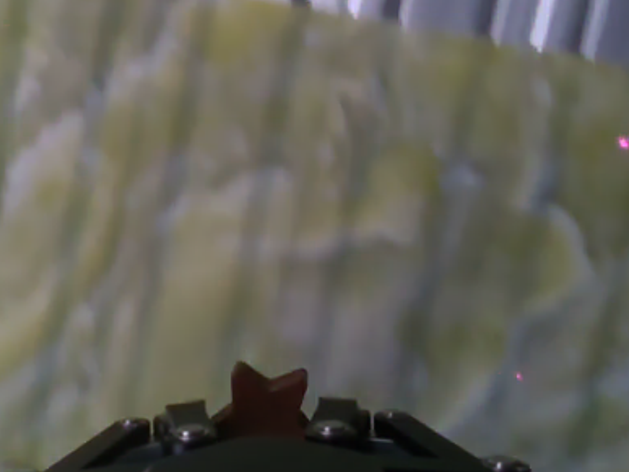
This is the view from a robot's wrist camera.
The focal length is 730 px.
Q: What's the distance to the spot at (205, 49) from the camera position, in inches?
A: Around 12.4 in.
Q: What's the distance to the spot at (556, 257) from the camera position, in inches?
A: Around 12.7 in.
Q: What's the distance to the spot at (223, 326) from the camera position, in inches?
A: Around 12.9 in.
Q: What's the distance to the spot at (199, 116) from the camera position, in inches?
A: Around 12.5 in.
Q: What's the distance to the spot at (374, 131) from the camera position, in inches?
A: Around 12.6 in.
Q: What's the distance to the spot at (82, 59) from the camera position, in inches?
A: Around 12.4 in.
